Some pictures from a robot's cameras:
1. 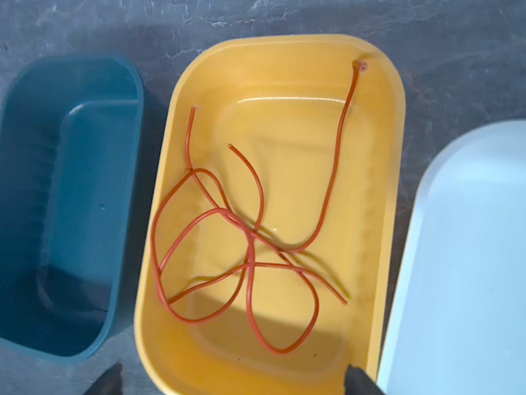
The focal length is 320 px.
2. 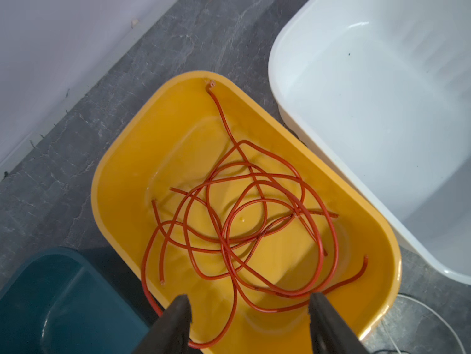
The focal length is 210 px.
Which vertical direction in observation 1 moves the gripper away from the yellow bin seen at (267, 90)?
down
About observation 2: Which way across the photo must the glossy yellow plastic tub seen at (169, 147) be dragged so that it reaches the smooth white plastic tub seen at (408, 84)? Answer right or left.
right
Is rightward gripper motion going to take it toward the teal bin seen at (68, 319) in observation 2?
no
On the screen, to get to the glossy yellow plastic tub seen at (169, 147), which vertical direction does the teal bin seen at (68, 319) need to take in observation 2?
up
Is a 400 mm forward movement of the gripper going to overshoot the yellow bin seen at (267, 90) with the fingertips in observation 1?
yes
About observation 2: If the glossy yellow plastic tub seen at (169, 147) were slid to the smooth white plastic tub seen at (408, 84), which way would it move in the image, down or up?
up
